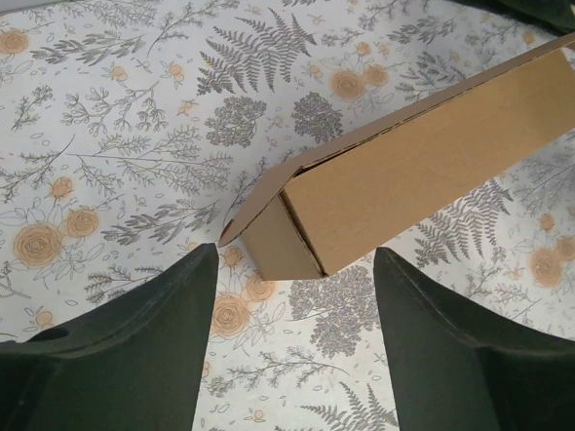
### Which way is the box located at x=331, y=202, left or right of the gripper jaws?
Right.

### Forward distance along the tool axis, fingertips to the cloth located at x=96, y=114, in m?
0.254 metres.

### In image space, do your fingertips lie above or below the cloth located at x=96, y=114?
Below.

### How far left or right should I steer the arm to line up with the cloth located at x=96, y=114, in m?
Left 0.206 metres.

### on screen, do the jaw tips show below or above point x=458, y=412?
Above.

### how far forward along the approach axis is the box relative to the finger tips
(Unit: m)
0.075 metres.

